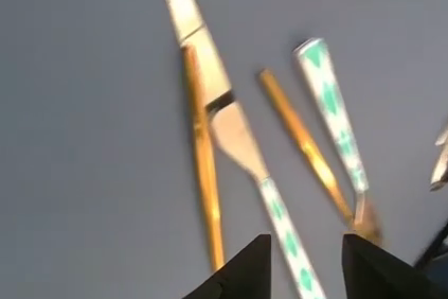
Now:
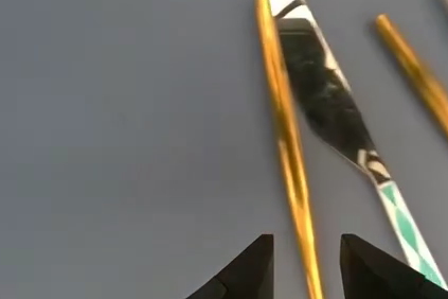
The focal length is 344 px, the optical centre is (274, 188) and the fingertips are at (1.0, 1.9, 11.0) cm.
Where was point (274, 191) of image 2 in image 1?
[187, 184]
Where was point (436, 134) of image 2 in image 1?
[296, 149]
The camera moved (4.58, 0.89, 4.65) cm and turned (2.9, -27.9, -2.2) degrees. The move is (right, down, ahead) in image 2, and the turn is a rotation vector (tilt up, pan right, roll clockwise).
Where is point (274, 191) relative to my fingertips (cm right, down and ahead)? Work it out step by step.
In image 1: (187, 184)
Lens distortion: small
Corrected for the turn = (187, 184) rotated by (-2.9, 27.9, 2.2) degrees = (358, 202)
Disparity in x = 358 - 274 = 84 px
Pixels from centre = 358 - 274 = 84 px
Depth = (focal length * move right - pixels from centre * move ahead) / disparity = (344 * 4.58 - 84 * 4.65) / 84 = (1575.52 - 390.6) / 84 = 1184.92 / 84 = 14.1 cm
Right of the camera = (x - centre x) * depth / focal length = (274 - 274) * 14.1 / 344 = 0.0 cm
Down from the camera = (y - centre y) * depth / focal length = (191 - 188) * 14.1 / 344 = 0.1 cm
From the fingertips = (right, down, depth) - fingertips = (0.0, 0.1, 14.1) - (1.0, 1.9, 11.0) = (-1.0, -1.8, 3.1) cm
Between the fingers? no
